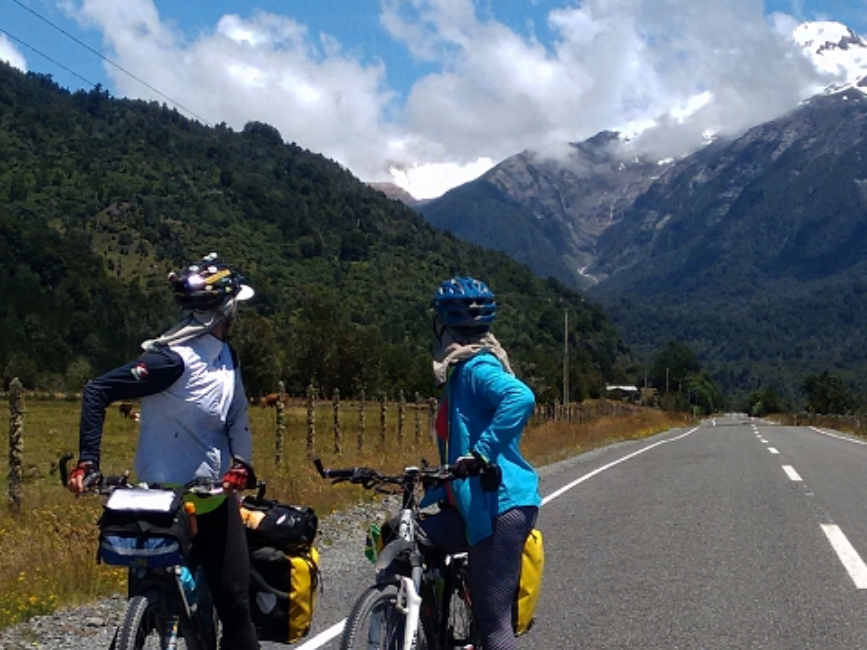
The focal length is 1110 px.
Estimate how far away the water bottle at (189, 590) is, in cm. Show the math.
Edges: (185, 566), (195, 608)
Physical size ≈ 16.4 cm
Size in the image = √((195 − 185)² + (608 − 566)²) = 43 px
Depth = focal length × physical size / size in the image = 1110 × 16.4 / 43 = 423.3 cm
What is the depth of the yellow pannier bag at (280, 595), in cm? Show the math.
Edges: (282, 550), (282, 643)
Physical size ≈ 37.8 cm
Size in the image = 643 − 550 = 93 px
Depth = focal length × physical size / size in the image = 1110 × 37.8 / 93 = 451.2 cm
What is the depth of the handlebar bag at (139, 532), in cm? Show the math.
Edges: (98, 526), (190, 525)
Physical size ≈ 32.8 cm
Size in the image = √((190 − 98)² + (526 − 525)²) = 92 px
Depth = focal length × physical size / size in the image = 1110 × 32.8 / 92 = 395.7 cm
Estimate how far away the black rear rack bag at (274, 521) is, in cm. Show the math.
Edges: (241, 516), (318, 527)
Physical size ≈ 31.3 cm
Size in the image = √((318 − 241)² + (527 − 516)²) = 78 px
Depth = focal length × physical size / size in the image = 1110 × 31.3 / 78 = 445.4 cm
